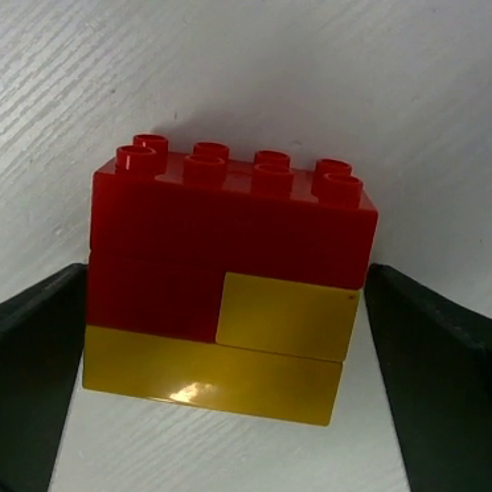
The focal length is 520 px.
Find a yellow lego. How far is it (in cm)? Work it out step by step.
Pixel: (127, 364)
Opposite edges: (84, 357), (334, 395)
Apparent size = sqrt((334 - 84)^2 + (395 - 357)^2) = 253 px
Actual size: about 6.2 cm
Depth = focal length * actual size / apparent size = 520 * 6.2 / 253 = 12.7 cm
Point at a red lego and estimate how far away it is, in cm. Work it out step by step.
Pixel: (200, 209)
Opposite edges: (95, 189), (375, 229)
Apparent size = sqrt((375 - 95)^2 + (229 - 189)^2) = 283 px
Actual size: about 6.2 cm
Depth = focal length * actual size / apparent size = 520 * 6.2 / 283 = 11.4 cm
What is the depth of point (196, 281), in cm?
12.0
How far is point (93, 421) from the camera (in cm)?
17.0
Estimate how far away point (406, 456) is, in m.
0.117
